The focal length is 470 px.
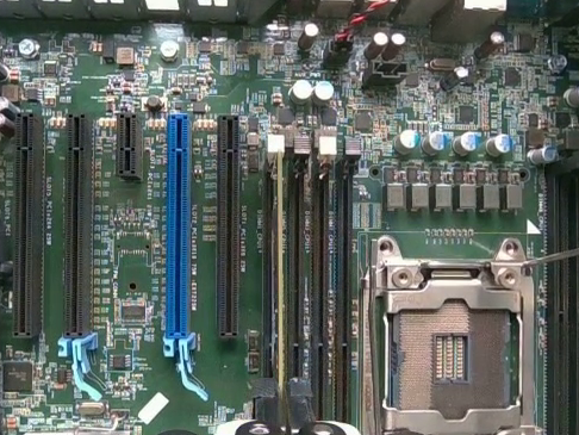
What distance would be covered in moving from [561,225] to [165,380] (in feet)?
0.61

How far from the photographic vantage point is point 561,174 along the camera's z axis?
215 millimetres

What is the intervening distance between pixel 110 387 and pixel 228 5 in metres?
0.16

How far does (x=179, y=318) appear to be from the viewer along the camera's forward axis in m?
0.18

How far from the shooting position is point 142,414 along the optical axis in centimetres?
18.8

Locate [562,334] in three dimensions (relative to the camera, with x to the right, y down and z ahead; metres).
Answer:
(0.120, 0.052, 0.212)

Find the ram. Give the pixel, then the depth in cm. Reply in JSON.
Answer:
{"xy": [279, 260], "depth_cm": 19.3}

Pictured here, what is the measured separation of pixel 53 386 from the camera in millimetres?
184

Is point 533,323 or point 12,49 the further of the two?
point 533,323

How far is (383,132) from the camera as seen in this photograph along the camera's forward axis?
0.21 meters

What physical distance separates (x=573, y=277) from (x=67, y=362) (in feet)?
0.73

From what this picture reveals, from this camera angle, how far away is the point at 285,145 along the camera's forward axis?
0.19m

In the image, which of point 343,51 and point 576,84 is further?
point 576,84

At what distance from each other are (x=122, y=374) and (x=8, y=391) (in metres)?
0.05

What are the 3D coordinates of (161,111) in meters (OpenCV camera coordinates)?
(-0.054, -0.045, 0.197)

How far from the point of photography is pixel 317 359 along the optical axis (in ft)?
0.64

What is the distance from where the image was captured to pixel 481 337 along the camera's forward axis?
206 mm
